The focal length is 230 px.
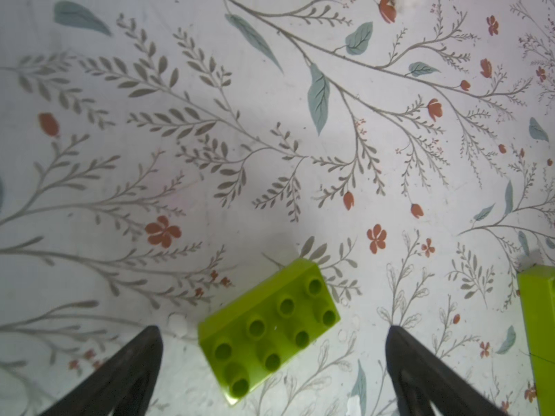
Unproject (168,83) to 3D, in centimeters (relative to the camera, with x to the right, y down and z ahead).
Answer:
(-5.2, -5.6, 11.1)

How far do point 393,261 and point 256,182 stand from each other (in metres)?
0.098

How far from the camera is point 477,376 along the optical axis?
0.165 metres

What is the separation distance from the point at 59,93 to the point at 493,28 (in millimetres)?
297

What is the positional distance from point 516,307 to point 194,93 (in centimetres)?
26.6

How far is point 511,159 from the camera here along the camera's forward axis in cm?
18.6

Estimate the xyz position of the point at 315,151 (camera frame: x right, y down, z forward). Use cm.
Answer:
(2.2, -3.0, 13.3)

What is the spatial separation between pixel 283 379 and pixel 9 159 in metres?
0.153

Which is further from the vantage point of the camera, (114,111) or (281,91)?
(281,91)

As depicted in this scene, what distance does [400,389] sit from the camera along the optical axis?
0.086 meters

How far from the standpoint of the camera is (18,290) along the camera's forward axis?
9.1 cm

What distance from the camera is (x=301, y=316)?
0.356 feet

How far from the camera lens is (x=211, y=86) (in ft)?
0.383

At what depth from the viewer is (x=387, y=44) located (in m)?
0.153

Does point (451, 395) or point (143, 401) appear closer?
point (451, 395)

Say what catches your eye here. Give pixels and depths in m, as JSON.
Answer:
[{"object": "single lime brick", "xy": [270, 331], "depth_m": 0.104}]

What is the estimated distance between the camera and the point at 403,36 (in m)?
0.158

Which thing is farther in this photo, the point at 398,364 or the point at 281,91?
the point at 281,91
